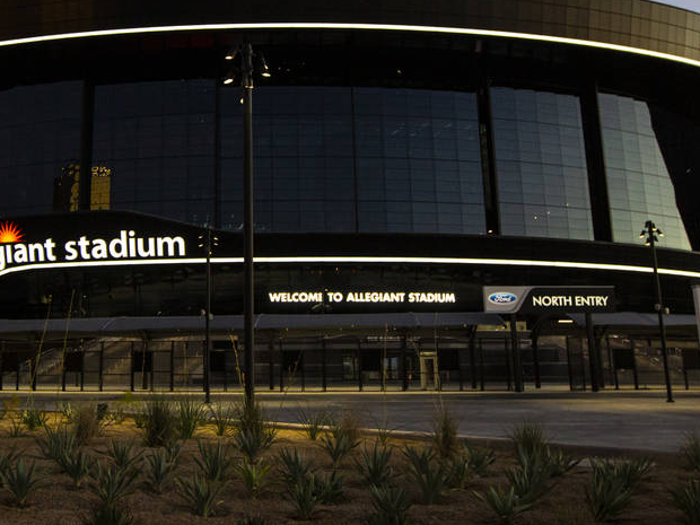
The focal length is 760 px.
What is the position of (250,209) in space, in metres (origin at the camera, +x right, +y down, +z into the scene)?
(-2.68, -1.42, 20.00)

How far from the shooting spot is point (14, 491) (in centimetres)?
743

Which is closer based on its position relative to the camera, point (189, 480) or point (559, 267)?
point (189, 480)

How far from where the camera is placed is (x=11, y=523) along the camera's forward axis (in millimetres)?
6782

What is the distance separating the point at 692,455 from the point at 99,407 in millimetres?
10868

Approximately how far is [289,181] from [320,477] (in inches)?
1830

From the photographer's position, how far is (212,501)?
7.78m

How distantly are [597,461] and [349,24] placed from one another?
48311 millimetres

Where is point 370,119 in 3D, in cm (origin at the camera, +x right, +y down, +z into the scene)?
(146, -1089, 5784)

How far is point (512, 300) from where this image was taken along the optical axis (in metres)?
39.9

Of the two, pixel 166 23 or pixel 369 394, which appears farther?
pixel 166 23

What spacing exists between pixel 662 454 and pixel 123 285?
46.4 m

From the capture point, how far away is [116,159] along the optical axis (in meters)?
55.1

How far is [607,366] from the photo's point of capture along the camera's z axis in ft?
189

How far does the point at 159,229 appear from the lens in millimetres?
52958

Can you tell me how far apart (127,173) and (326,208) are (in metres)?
15.1

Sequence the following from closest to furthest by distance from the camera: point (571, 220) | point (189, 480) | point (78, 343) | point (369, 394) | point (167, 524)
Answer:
point (167, 524) < point (189, 480) < point (369, 394) < point (78, 343) < point (571, 220)

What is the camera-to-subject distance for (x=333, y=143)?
56.6m

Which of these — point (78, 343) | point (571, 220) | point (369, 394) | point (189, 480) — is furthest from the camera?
point (571, 220)

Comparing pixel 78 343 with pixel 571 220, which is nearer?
pixel 78 343

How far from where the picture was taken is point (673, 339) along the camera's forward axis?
202ft

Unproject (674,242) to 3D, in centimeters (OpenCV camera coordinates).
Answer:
(2578, -176, 6556)

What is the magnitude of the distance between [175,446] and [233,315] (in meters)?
41.2
